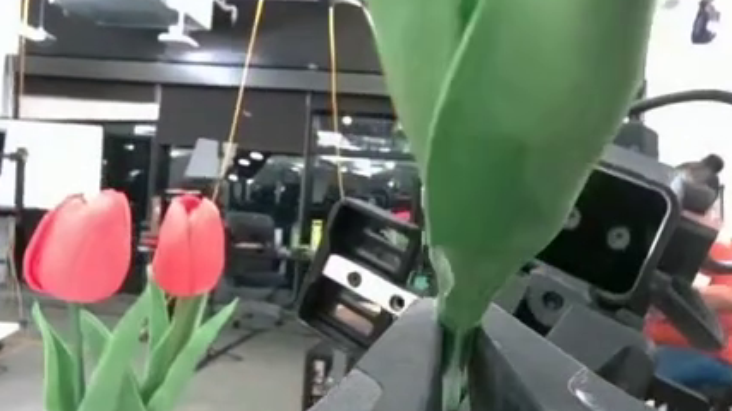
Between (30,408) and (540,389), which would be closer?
(540,389)

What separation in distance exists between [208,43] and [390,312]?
4995mm

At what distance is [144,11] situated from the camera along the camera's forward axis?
4434 millimetres

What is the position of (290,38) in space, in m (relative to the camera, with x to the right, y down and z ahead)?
(-0.630, -1.414, 4.824)

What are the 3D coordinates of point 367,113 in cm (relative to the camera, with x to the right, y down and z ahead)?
(2.4, -78.1, 481.5)

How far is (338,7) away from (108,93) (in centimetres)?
207.0

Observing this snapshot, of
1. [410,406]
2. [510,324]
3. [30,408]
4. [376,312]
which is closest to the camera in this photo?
[410,406]

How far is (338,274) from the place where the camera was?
22.2 cm

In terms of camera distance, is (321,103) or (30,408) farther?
(321,103)

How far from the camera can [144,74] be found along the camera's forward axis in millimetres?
4839

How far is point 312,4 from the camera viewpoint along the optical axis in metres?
4.826

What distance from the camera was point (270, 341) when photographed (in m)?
4.338

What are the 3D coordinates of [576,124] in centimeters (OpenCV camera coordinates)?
(2.6, -1.0, 6.7)

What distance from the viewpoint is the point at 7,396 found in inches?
120.50

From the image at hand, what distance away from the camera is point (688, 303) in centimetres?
20.2

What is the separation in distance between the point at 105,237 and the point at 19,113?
5.461 metres

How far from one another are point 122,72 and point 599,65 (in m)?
5.317

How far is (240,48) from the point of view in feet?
15.825

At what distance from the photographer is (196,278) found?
26.1 centimetres

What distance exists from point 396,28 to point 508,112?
0.018m

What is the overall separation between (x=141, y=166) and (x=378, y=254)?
4961 millimetres

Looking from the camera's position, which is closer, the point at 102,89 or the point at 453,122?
the point at 453,122

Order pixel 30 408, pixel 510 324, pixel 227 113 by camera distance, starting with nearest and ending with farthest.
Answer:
pixel 510 324, pixel 30 408, pixel 227 113
